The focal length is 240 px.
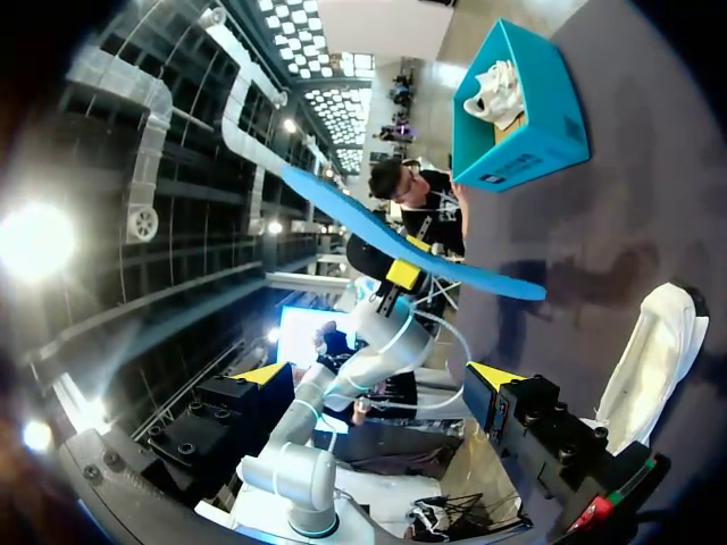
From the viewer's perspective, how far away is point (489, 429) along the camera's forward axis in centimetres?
7.9

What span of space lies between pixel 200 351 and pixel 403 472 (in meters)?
4.85

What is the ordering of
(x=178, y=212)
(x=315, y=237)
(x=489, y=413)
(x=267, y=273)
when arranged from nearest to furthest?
(x=489, y=413)
(x=178, y=212)
(x=267, y=273)
(x=315, y=237)

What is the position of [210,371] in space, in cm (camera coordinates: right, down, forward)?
(-405.3, 222.7, 437.3)

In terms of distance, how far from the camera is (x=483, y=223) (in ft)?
2.26

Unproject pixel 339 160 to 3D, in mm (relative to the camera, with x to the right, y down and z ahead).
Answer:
(-1349, -3951, 7203)

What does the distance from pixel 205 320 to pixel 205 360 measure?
3.152 ft

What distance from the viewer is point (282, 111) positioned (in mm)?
5658

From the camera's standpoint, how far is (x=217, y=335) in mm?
4791

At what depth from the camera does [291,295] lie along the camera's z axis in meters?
6.95

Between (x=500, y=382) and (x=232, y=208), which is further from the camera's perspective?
(x=232, y=208)

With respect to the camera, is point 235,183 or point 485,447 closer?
point 485,447

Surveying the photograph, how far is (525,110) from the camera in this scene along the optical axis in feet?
0.75

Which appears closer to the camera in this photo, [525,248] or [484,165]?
[484,165]

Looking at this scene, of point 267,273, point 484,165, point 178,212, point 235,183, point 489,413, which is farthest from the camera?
point 267,273

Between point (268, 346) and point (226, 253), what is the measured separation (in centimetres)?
288.2

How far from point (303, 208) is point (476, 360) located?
813.2 centimetres

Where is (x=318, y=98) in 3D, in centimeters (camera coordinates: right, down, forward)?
(-195.9, -581.9, 588.6)

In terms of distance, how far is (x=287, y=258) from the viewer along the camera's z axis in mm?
7457

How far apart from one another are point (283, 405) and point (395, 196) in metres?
1.14

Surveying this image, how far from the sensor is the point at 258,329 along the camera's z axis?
21.133 feet

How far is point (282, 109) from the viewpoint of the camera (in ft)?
18.43

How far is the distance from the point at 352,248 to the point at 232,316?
21.005 ft
